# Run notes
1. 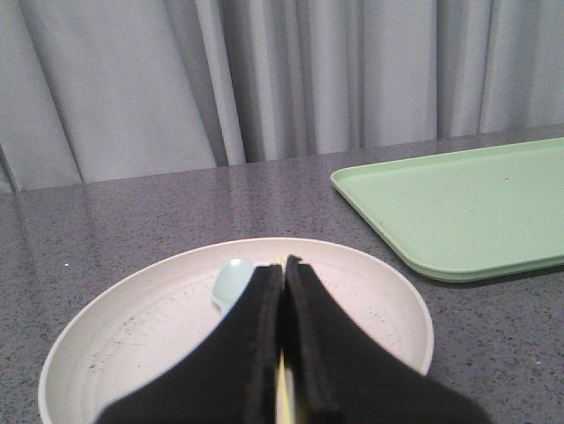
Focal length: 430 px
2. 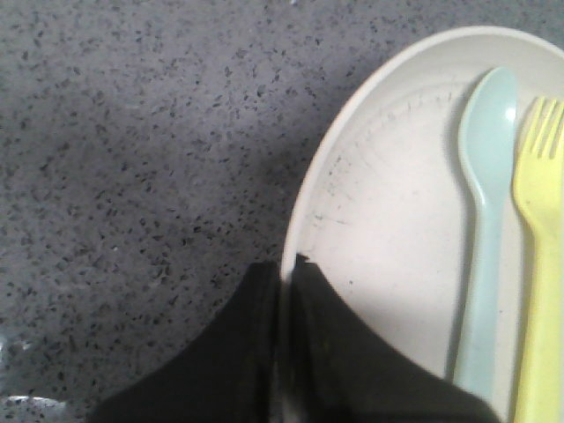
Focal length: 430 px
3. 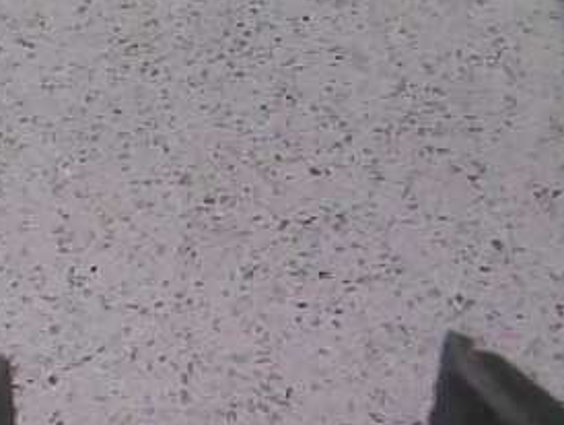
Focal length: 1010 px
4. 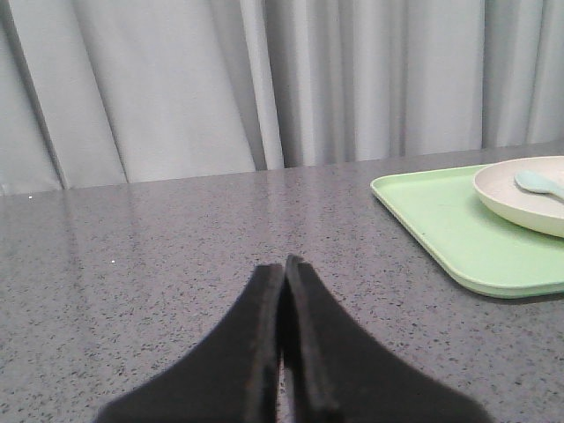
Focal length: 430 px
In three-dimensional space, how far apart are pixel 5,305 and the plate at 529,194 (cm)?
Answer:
48.9
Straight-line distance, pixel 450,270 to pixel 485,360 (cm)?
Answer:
7.7
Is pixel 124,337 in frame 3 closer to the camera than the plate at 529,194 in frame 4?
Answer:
yes
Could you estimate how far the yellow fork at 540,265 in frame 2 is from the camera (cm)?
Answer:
18.9
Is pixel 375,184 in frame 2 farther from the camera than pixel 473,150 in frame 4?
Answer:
no
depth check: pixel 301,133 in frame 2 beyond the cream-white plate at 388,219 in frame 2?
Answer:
yes
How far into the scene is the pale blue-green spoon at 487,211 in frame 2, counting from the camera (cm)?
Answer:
17.9
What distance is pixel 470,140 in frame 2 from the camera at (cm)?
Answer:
17.7
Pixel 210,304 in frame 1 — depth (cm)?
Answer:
30.1
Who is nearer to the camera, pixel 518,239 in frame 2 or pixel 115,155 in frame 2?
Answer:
pixel 115,155 in frame 2
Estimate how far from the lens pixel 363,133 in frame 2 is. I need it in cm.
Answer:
15.4
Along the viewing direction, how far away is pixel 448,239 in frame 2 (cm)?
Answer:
17.4
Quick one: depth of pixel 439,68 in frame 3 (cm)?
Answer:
31.4
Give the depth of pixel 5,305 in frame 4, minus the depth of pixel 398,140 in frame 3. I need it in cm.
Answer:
4.7
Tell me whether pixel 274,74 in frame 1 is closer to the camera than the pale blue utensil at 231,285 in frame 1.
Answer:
no
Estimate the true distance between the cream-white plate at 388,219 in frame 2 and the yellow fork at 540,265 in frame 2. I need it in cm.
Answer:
8.1
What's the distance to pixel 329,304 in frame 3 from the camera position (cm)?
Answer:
26.3
